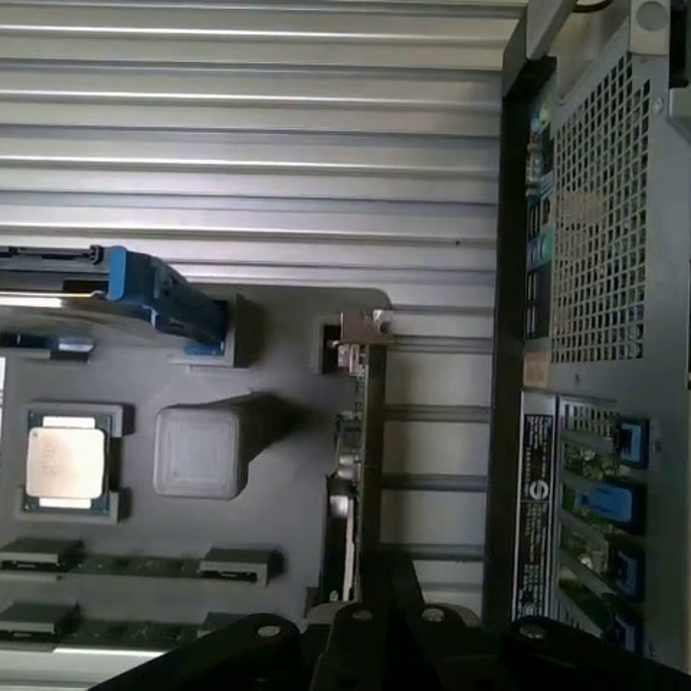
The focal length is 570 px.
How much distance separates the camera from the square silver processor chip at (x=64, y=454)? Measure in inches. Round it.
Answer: 12 inches
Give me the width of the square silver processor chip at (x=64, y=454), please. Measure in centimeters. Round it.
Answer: 4 centimeters
